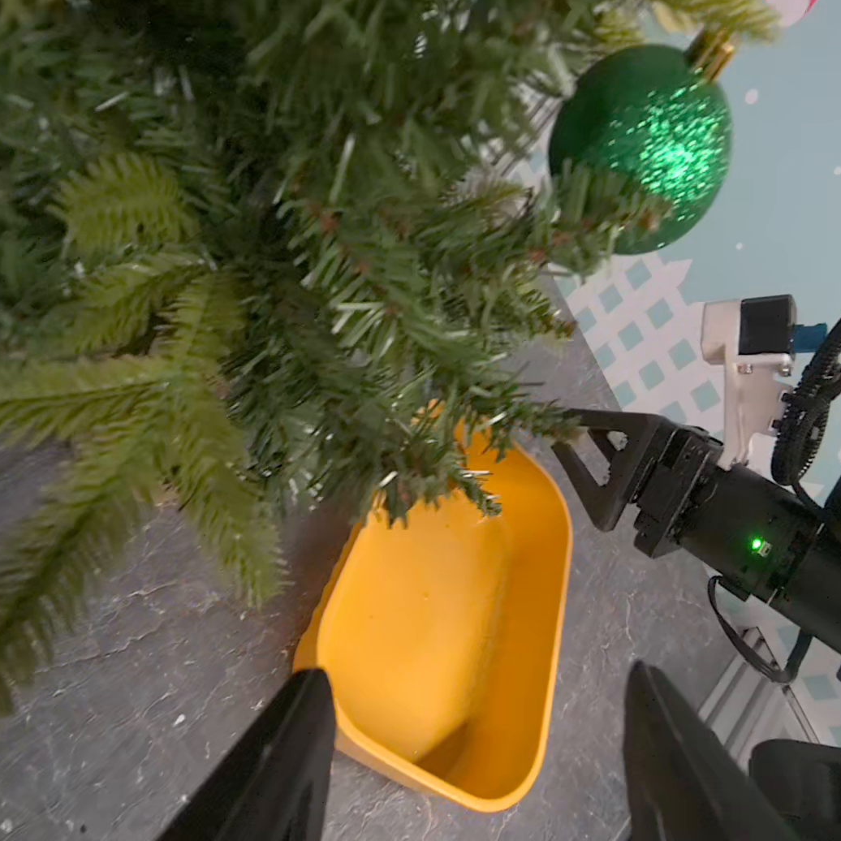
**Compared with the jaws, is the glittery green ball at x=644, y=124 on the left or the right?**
Going by the photo, right.

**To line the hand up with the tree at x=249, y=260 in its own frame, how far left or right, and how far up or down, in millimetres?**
To line the gripper up with the tree at x=249, y=260 in its own frame, it should move 77 millimetres left and 56 millimetres up.

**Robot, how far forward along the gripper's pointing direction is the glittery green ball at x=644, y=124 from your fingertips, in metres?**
The glittery green ball at x=644, y=124 is 0.114 metres ahead.

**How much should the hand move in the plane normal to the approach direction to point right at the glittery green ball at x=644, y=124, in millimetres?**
Move the gripper 50 millimetres right and 94 millimetres up.

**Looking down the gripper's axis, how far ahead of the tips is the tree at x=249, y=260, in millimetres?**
136 millimetres forward.

